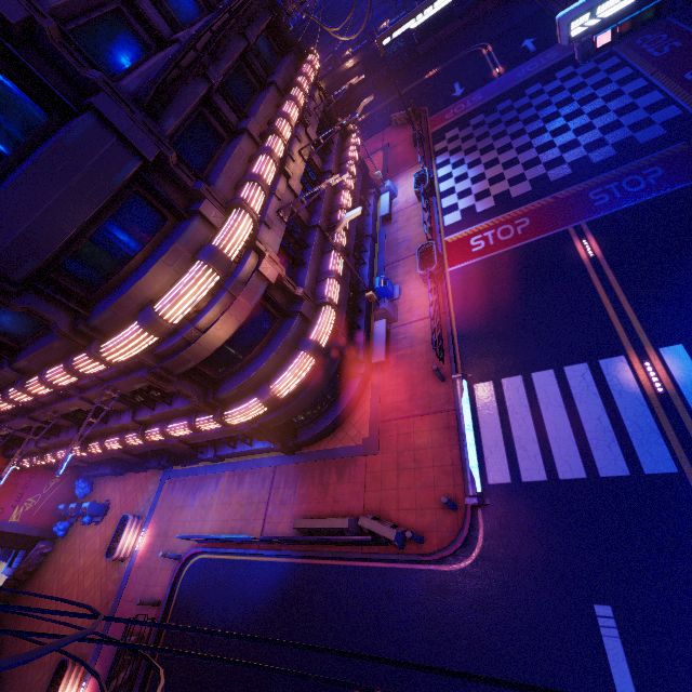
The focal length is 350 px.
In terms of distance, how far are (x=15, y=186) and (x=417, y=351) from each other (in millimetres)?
13838

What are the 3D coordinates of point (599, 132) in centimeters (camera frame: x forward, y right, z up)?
(1762, 1292, 1088)

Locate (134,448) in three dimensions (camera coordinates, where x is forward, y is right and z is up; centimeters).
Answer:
(1870, -1143, -552)

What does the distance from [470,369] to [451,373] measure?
2.58 feet

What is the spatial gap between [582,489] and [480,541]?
3356 millimetres

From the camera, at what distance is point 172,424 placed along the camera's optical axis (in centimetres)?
1466

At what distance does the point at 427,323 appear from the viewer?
16453 mm

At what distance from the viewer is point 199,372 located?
487 inches

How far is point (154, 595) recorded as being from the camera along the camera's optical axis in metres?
16.2

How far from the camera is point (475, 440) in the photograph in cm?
1243

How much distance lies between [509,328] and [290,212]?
33.6 ft

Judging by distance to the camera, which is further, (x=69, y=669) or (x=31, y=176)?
(x=69, y=669)

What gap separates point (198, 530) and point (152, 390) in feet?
25.2

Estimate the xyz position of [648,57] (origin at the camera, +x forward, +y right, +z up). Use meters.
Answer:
(18.75, 16.38, 15.62)

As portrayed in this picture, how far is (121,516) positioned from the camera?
19578 millimetres

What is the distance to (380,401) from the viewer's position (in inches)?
607

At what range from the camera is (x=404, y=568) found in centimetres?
1142

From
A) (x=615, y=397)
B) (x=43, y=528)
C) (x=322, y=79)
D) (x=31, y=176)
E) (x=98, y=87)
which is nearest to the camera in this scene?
(x=31, y=176)

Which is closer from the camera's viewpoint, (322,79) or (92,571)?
(92,571)

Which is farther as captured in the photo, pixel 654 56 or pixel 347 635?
pixel 654 56

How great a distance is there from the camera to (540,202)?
1714 cm

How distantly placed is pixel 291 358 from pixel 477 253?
11138 millimetres

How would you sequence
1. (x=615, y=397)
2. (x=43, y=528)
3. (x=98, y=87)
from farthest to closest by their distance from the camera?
(x=43, y=528) → (x=615, y=397) → (x=98, y=87)
